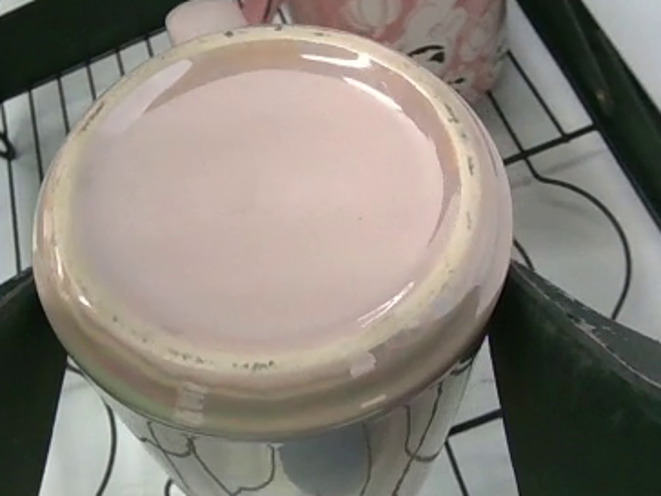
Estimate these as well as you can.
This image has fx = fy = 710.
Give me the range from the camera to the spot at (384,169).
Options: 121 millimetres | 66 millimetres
121 millimetres
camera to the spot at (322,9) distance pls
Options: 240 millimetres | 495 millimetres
240 millimetres
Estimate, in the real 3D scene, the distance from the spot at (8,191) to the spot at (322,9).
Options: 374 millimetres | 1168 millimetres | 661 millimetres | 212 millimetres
212 millimetres
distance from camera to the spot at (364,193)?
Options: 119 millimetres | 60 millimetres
119 millimetres
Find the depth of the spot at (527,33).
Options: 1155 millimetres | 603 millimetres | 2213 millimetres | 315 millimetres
315 millimetres
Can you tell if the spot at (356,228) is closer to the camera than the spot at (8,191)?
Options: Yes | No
Yes
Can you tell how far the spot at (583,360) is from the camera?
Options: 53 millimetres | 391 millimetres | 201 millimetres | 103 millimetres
103 millimetres
